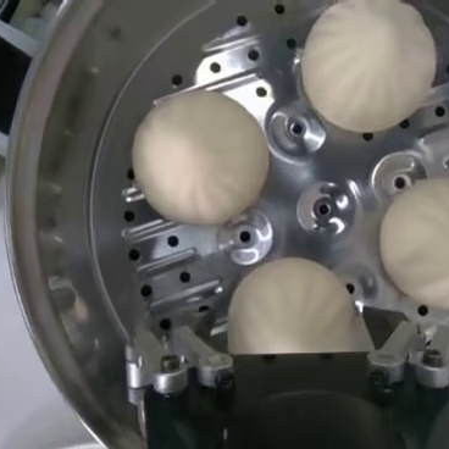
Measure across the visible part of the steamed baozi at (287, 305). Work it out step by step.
Actual size ≈ 7.4 cm
Endpoints: (230, 307), (354, 304)
Apparent size = √((354 - 230)² + (307 - 304)²) = 124 px
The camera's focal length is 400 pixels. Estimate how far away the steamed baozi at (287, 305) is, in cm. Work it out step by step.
Depth = focal length × actual size / apparent size = 400 × 7.4 / 124 = 23.9 cm
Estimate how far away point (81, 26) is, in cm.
18.1
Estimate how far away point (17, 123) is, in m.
0.174
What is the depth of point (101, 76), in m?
0.216
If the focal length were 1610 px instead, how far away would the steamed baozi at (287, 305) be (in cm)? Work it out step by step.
Depth = focal length × actual size / apparent size = 1610 × 7.4 / 124 = 96.1 cm
